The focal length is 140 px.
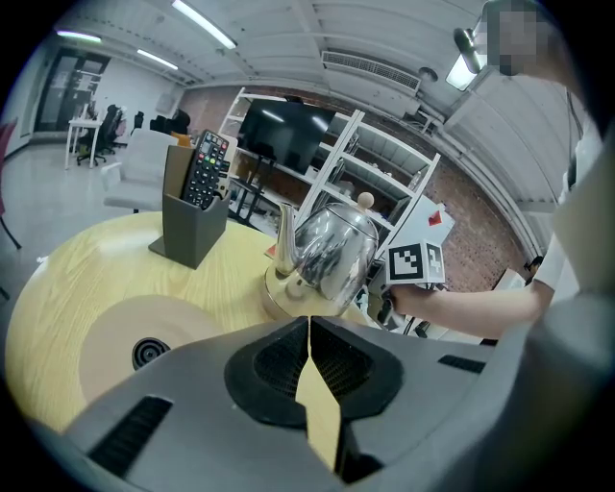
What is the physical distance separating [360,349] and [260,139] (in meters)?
2.007

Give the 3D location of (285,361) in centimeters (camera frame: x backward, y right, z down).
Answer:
(-7.5, -1.4, 7.1)

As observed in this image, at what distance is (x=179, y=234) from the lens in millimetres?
167

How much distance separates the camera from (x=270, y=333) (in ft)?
0.255

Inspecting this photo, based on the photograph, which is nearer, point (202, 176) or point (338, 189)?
point (202, 176)

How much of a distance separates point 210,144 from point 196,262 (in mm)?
187

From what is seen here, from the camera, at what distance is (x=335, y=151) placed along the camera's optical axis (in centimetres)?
143.4

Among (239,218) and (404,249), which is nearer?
(404,249)

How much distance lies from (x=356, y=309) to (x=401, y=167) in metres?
2.240

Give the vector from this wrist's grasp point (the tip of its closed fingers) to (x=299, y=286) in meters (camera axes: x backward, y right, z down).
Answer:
(-0.076, -0.020, 0.001)

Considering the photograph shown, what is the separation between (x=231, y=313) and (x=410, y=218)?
1758 millimetres

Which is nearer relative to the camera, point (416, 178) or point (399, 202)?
point (416, 178)

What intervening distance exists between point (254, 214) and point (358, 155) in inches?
71.70

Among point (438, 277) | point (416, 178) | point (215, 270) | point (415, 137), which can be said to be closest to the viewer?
point (438, 277)

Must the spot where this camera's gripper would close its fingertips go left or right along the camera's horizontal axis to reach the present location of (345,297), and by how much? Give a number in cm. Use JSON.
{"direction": "right", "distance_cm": 4.5}

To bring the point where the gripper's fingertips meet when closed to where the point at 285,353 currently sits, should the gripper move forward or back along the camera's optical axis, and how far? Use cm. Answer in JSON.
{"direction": "back", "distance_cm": 3.3}

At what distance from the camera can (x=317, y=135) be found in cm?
120.6

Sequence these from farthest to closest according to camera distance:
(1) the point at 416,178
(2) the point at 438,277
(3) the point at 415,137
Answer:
(3) the point at 415,137 → (1) the point at 416,178 → (2) the point at 438,277

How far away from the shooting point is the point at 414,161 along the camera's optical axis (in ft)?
4.360

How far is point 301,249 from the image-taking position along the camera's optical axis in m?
0.185

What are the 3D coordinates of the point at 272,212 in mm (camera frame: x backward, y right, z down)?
(-2330, -590, -543)

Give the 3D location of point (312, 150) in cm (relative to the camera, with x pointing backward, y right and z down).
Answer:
(-126.0, 4.4, -92.3)

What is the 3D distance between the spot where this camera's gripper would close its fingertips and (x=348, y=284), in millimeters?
94

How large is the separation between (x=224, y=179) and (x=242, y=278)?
0.198 m

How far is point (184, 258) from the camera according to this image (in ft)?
0.605

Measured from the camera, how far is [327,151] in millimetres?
1523

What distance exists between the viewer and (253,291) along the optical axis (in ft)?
0.752
